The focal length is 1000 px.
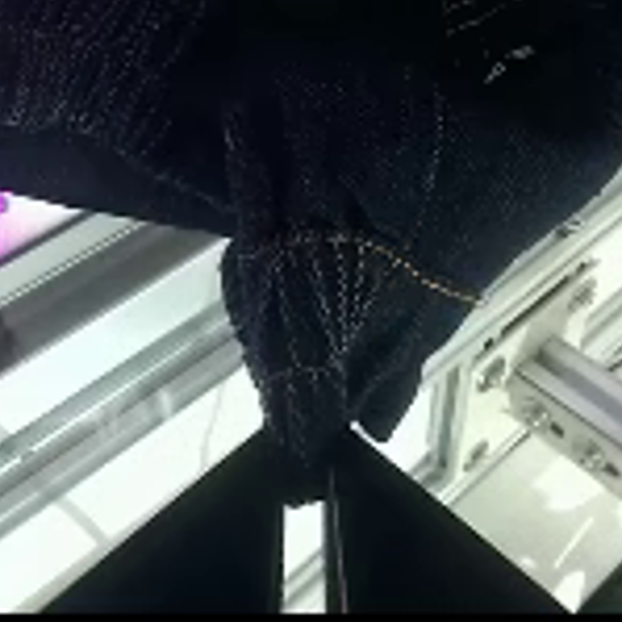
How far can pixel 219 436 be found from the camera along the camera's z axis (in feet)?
1.208

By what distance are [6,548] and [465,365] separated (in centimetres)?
22.1

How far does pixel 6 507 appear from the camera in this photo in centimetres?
30.5

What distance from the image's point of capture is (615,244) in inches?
19.54

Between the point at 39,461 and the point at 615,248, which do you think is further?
the point at 615,248

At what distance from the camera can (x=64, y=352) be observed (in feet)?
0.930

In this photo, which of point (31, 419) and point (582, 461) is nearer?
point (31, 419)

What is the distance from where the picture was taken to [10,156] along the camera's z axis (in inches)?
8.38

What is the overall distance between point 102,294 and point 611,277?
330 mm

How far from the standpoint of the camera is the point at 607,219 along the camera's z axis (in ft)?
1.533

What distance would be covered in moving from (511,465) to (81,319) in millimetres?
353

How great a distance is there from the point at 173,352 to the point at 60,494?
58 mm

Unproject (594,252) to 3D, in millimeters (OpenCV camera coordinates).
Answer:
(135, -28, 481)

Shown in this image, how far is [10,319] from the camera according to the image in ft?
0.856

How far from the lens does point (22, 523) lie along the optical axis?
0.316 meters

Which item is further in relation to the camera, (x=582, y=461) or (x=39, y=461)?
(x=582, y=461)

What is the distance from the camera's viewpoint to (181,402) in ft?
1.115

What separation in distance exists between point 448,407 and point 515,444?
0.091 meters

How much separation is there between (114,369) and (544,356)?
10.20 inches

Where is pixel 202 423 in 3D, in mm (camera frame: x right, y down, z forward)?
(-39, 40, 357)

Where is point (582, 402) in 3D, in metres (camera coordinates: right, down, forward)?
(0.130, 0.044, 0.489)
